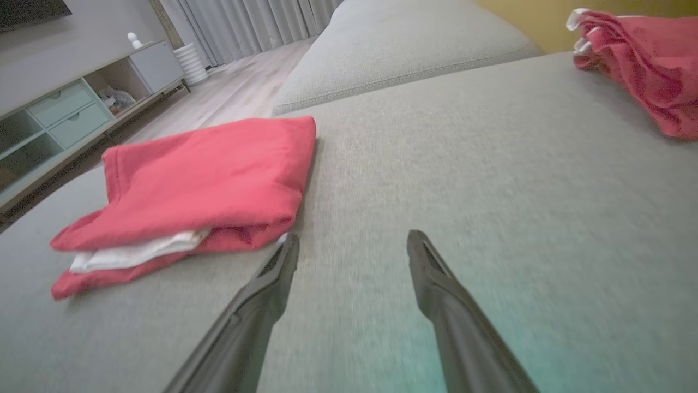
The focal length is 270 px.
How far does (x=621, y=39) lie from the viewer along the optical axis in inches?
7.23

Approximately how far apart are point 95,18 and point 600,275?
3.420 metres

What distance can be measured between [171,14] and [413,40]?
12.079ft

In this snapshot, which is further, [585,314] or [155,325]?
[155,325]

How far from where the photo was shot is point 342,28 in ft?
2.704

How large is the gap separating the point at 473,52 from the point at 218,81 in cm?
286.5

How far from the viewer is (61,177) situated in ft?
5.805

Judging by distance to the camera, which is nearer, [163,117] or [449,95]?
[449,95]

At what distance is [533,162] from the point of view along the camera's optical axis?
0.577ft

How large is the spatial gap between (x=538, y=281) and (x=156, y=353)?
0.693 feet

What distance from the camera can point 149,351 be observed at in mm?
156

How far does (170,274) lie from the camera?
0.191m

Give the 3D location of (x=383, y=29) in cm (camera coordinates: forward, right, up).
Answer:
(66.0, 8.4, 46.9)

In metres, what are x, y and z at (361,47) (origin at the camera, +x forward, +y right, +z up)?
(0.593, 0.026, 0.380)

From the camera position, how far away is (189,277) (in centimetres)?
18.4

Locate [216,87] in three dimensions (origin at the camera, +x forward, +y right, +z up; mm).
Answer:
(2487, -1246, 1220)

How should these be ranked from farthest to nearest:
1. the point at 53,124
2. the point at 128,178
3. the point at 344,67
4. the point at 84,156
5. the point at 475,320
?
the point at 84,156
the point at 53,124
the point at 344,67
the point at 128,178
the point at 475,320

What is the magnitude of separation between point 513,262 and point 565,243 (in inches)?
1.13

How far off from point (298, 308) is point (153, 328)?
0.099 metres

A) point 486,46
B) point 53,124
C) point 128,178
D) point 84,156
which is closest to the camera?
point 128,178

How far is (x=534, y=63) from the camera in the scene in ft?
0.960

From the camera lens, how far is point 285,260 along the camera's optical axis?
9.2 cm
